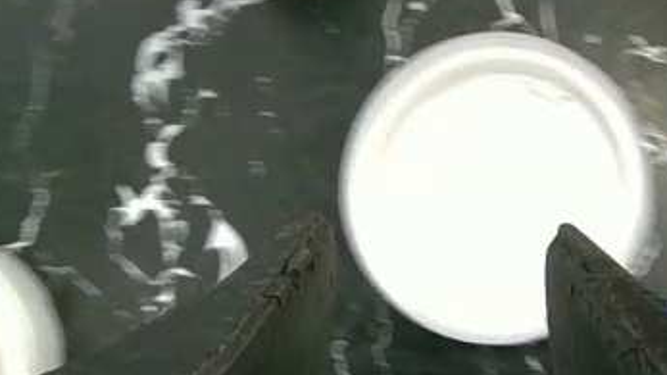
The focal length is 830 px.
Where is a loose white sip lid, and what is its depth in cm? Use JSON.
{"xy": [494, 185], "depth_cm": 25.9}
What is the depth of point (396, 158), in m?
0.266
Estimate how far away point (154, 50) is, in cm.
30.7
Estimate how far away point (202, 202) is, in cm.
29.6
